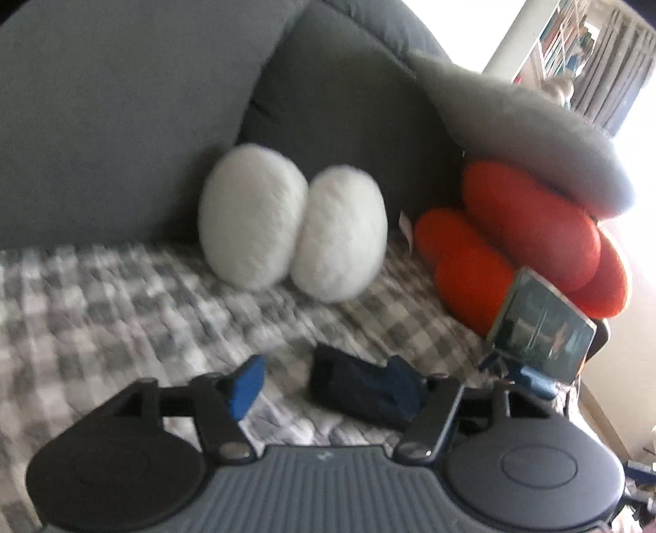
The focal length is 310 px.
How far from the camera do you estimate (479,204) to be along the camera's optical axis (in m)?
0.365

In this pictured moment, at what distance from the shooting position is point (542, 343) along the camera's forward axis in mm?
231

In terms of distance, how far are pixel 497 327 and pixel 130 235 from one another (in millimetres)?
309

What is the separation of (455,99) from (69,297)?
469 millimetres

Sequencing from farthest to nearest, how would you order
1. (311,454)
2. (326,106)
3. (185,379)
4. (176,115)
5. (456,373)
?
(326,106) → (456,373) → (176,115) → (185,379) → (311,454)

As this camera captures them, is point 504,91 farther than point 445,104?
No

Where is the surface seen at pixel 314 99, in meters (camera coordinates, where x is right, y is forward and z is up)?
(-0.010, 0.291, 0.206)

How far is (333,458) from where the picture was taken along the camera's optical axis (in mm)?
60

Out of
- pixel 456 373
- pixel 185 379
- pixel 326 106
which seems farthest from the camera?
pixel 326 106

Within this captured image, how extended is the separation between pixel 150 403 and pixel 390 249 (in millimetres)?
364

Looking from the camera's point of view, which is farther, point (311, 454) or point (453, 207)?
point (453, 207)

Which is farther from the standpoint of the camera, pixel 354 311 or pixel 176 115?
pixel 354 311

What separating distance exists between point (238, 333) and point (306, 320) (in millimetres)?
59

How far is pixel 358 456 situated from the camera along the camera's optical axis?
61 mm

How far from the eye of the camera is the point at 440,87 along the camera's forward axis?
0.332 metres

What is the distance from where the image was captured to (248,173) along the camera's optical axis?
197 millimetres

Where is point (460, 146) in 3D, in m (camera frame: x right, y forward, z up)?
(0.217, 0.414, 0.224)

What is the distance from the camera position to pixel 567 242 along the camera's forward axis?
0.883ft

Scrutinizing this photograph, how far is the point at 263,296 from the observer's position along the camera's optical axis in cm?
23.4

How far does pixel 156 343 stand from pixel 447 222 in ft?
1.302

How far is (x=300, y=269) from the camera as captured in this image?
21.8 cm

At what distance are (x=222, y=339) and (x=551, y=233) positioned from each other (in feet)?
1.173

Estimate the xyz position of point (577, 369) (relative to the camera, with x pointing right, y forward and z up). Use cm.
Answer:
(28.2, 24.5, -9.0)
